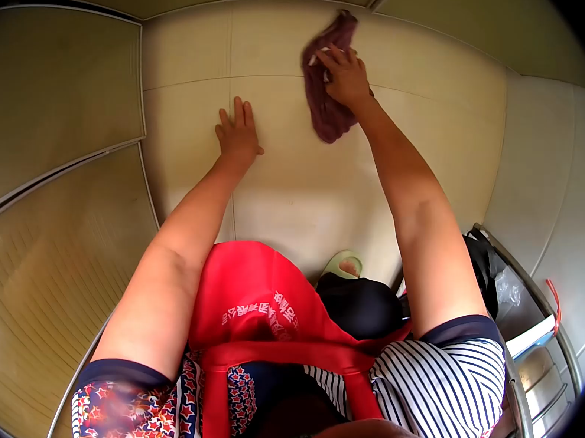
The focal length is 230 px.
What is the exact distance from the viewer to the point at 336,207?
22.36 inches

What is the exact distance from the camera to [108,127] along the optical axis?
0.486m

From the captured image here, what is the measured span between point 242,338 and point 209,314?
8.9cm

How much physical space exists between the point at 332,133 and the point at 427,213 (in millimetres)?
301

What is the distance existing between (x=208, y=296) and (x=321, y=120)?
0.418 m

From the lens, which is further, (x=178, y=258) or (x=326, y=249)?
(x=326, y=249)

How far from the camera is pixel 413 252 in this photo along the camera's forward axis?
238 mm

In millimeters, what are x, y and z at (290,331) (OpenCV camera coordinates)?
(-1, 204, 381)

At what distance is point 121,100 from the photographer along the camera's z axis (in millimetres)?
478

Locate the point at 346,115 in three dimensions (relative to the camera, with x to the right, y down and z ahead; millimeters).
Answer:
(117, -220, 442)

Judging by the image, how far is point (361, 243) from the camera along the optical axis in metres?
0.599

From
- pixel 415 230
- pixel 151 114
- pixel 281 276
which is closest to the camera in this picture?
pixel 415 230

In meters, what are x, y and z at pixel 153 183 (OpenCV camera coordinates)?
(-0.391, -0.100, 0.553)

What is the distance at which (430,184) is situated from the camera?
25.7 centimetres

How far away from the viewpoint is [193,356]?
0.795ft

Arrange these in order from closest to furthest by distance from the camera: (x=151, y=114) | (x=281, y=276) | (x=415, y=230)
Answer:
(x=415, y=230), (x=281, y=276), (x=151, y=114)

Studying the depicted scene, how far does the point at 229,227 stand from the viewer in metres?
0.612

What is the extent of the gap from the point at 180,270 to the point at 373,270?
538 mm

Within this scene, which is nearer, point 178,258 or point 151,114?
point 178,258

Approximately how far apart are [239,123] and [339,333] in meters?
0.429

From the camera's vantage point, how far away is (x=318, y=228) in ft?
1.930

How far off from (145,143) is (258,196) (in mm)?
361
